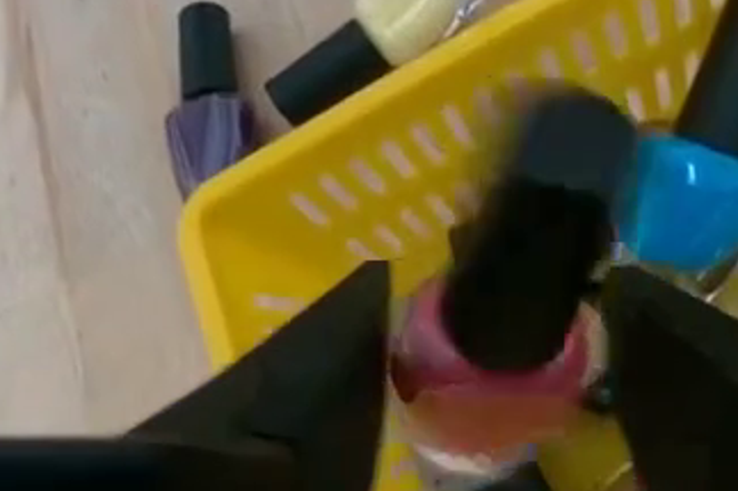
To crop the purple bottle seen at (211, 110) out of this picture while leaving the red bottle seen at (485, 384) in, which edge, left or right, should the crop come from? Left
Suppose the purple bottle seen at (211, 110) is centered in the frame; which way should the camera turn to center the red bottle seen at (485, 384) instead, right or left? Right
To bring the camera into contact with one of the yellow bottle seen at (382, 28) or the red bottle seen at (485, 384), which needs less travel? The red bottle
Taking image rows numbered from the top, is the row of the yellow bottle seen at (382, 28) minus the row of the purple bottle seen at (211, 110) negative or positive? Negative
Would it be a mistake to say the red bottle seen at (485, 384) is farther from the camera than the yellow bottle seen at (382, 28)? Yes
